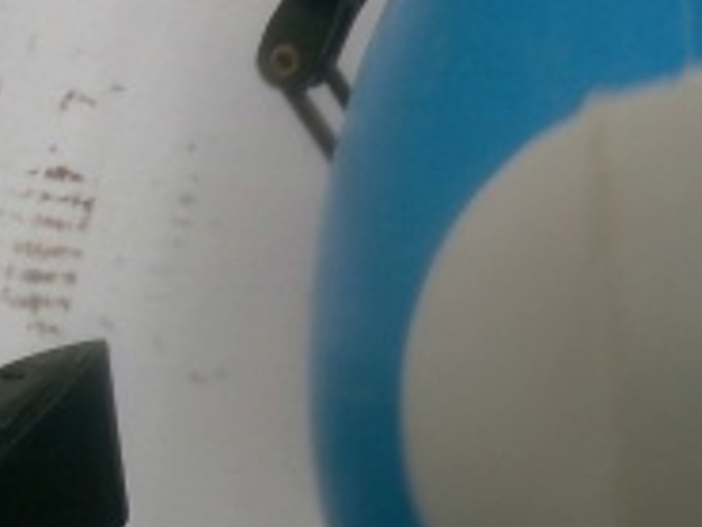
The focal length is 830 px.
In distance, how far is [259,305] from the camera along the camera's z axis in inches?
13.94

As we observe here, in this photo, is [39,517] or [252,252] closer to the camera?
[39,517]

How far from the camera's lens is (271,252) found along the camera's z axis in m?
0.356

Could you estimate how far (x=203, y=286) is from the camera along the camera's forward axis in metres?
0.356

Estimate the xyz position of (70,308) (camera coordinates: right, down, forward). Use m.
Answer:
(-0.119, 0.020, 0.358)

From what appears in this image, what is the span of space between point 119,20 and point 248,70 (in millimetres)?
60

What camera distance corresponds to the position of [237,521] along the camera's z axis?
1.131 ft

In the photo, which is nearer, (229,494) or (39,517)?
(39,517)

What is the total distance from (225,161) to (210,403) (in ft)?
0.342

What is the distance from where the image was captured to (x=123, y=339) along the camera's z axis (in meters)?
0.355

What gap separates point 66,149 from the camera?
14.37 inches

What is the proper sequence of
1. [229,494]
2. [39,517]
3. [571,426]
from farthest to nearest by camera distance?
[229,494] → [39,517] → [571,426]

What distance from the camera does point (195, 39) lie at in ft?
1.207

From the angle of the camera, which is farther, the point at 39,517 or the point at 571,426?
the point at 39,517

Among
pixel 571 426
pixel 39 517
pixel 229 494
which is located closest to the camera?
pixel 571 426

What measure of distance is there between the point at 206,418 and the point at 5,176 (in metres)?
0.136

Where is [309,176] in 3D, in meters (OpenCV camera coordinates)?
(-0.017, -0.037, 0.359)

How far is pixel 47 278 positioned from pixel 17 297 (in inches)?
0.60

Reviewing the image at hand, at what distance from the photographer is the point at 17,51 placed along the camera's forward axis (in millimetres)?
371

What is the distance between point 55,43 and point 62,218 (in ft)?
0.250

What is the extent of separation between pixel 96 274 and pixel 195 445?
84mm

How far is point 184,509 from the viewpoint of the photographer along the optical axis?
34.6 centimetres

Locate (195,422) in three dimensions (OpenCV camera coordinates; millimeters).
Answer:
(-66, 68, 350)
